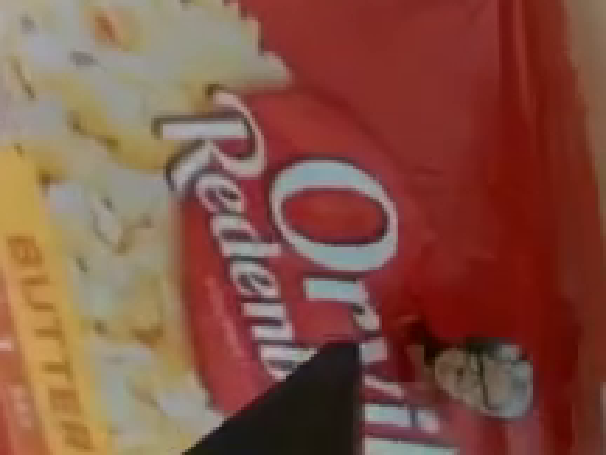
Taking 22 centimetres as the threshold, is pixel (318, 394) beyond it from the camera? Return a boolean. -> false
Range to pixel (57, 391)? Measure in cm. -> 13.2 centimetres
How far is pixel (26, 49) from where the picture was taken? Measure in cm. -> 11.3 centimetres
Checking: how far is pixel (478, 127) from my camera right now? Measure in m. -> 0.091 metres
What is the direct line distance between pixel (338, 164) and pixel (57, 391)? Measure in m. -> 0.058 metres
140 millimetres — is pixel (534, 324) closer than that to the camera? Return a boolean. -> true
